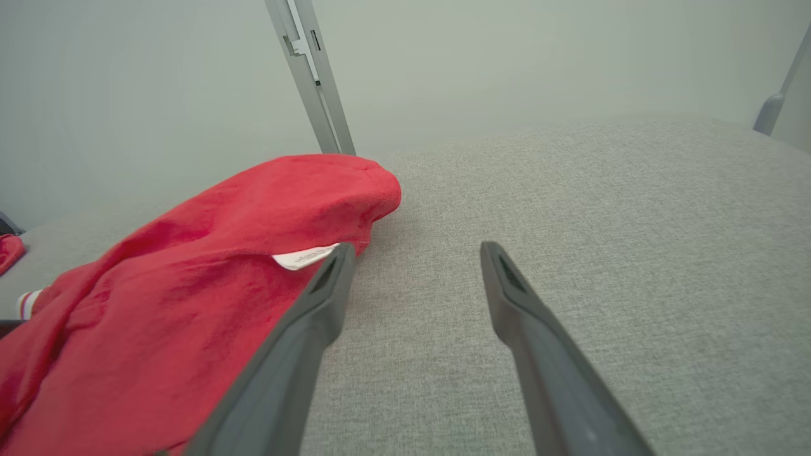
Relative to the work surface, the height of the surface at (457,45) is 32 mm.
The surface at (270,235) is 58 mm above the work surface.
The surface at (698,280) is 0 mm above the work surface.
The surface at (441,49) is 30 mm above the work surface.
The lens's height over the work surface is 163 mm.
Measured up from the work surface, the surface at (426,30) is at 66 mm.
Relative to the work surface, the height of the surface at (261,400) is 106 mm.
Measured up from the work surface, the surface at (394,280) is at 0 mm.
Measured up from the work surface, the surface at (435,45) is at 37 mm.
